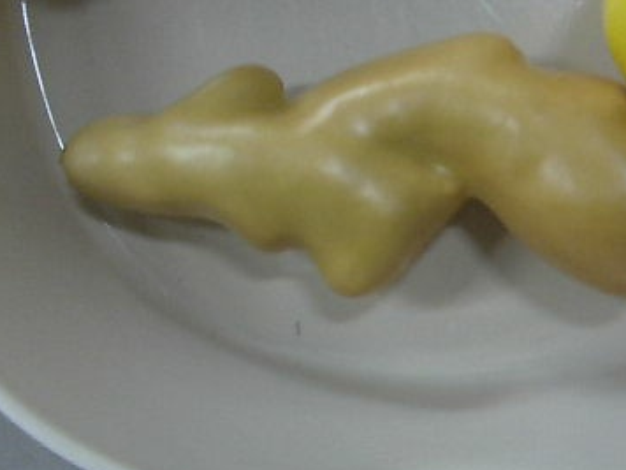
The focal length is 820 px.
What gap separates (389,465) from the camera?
0.172 m

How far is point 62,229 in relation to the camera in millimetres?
205

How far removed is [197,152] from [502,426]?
91 millimetres

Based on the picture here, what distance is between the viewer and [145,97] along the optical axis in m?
0.207

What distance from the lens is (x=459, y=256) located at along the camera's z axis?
194 millimetres

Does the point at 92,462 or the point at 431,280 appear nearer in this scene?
the point at 92,462

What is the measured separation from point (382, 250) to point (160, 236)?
0.190 ft

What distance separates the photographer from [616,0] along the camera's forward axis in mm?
168

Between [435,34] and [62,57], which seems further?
[62,57]

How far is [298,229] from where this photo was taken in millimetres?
186

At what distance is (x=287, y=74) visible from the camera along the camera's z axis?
20.1cm

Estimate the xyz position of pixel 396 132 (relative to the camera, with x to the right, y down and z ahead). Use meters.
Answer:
(0.018, -0.022, 0.176)

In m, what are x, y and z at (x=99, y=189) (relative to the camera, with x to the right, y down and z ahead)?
(-0.051, -0.011, 0.202)

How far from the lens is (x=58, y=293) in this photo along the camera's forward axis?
19.5 centimetres

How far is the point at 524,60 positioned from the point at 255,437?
0.332ft

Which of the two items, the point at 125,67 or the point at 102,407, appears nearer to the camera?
the point at 102,407

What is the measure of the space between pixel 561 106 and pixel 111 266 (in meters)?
0.113

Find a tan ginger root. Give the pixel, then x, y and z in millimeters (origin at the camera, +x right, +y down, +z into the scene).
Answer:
[407, 169], at (21, -14, 178)
